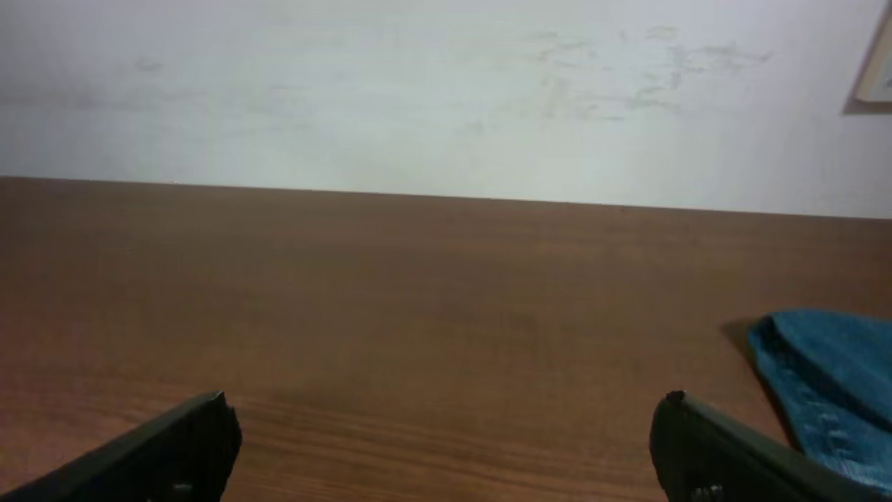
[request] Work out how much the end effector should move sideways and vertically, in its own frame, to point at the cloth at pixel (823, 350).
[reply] 26.5 cm right and 12.3 cm down
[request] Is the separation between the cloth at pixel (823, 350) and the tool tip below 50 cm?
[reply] Yes
